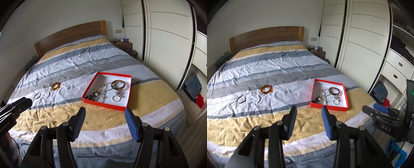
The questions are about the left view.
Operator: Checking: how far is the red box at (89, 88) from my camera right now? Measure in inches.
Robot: Around 16.1 in.
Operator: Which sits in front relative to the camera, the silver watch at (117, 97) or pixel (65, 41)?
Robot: Closer: the silver watch at (117, 97)
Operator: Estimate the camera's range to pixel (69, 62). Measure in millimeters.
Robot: About 816 mm from the camera.
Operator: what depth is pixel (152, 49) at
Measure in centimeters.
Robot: It's about 104.8 cm away.
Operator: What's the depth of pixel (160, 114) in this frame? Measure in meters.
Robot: Estimated at 0.266 m.
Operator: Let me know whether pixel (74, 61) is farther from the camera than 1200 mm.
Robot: no
